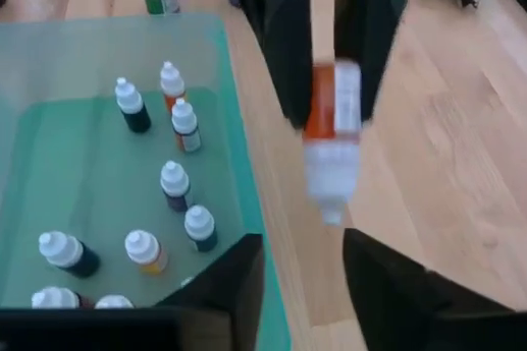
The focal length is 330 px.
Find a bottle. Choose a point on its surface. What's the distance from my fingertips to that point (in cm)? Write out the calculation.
Where the fingertips would meet: at (304, 240), depth ≈ 10.9 cm
Bottle: at (65, 252), depth ≈ 18.3 cm
Ahead = object depth − fingertip depth = 18.3 − 10.9 = 7.4 cm
Right of the fingertips ≈ -12.6 cm
Down from the fingertips ≈ 2.0 cm
Distance = √(ahead² + right² + down²) = √(7.4² + (-12.6)² + 2.0²) = 14.7 cm
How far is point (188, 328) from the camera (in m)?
0.035
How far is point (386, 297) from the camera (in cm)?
7.4
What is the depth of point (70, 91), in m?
0.281
